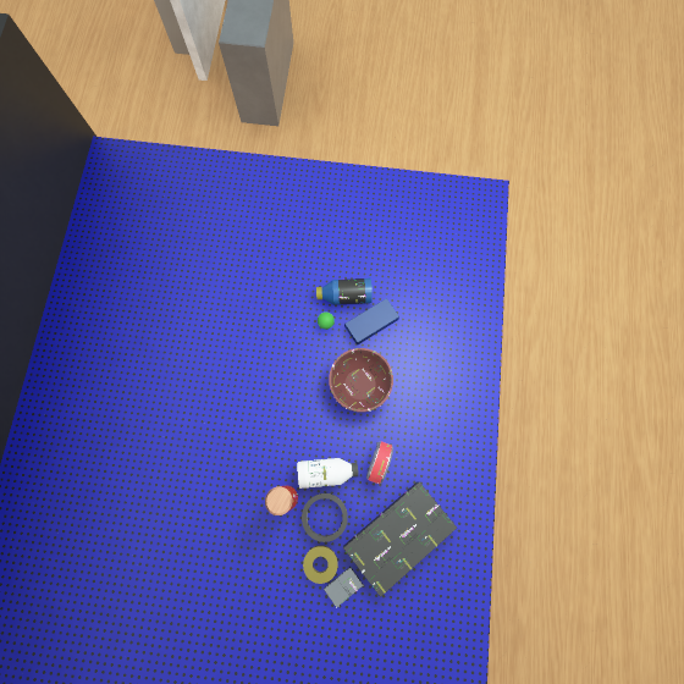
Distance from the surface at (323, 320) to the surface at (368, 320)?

roughly 0.104 metres

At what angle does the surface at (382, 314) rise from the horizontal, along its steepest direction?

roughly 0 deg

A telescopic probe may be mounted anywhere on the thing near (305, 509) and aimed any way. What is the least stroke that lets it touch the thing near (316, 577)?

roughly 0.009 metres

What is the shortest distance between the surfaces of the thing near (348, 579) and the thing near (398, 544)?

roughly 0.013 metres

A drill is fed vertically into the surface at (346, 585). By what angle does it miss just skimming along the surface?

roughly 90 deg

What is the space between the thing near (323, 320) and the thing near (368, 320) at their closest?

roughly 0.025 metres

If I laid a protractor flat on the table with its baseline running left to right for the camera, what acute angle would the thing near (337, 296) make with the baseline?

roughly 3 deg

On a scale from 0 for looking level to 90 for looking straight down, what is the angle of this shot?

roughly 75 deg

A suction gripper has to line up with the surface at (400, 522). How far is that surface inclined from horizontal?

roughly 0 deg

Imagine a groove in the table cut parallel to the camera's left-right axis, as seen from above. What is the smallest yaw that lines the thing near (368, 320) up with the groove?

roughly 32 deg

